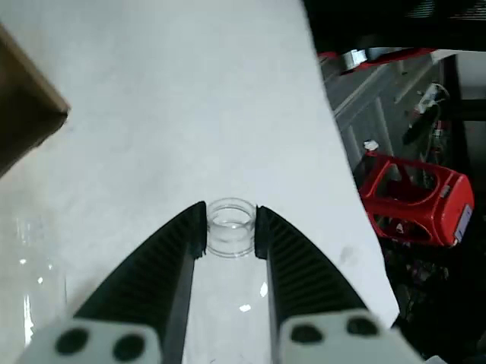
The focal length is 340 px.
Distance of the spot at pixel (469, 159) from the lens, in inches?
78.7 in
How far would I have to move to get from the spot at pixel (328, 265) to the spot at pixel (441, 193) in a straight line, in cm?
142.8 cm
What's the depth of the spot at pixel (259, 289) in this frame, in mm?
317 mm
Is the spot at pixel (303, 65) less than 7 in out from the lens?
no
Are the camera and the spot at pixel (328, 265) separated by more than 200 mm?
no
